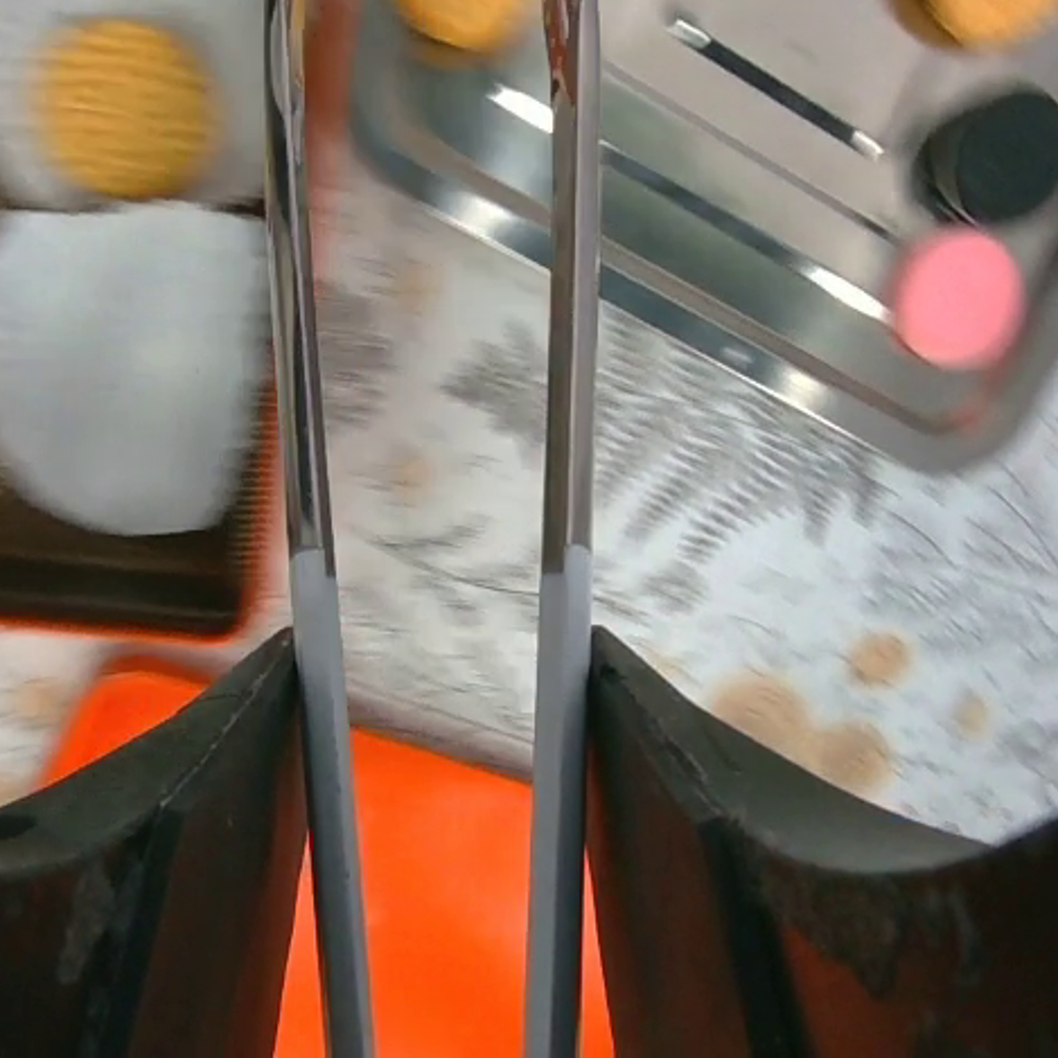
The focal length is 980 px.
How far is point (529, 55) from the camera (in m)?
0.296
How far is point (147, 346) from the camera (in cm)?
28.5
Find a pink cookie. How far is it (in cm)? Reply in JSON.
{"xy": [957, 298], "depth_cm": 32.4}
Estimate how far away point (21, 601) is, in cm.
25.1
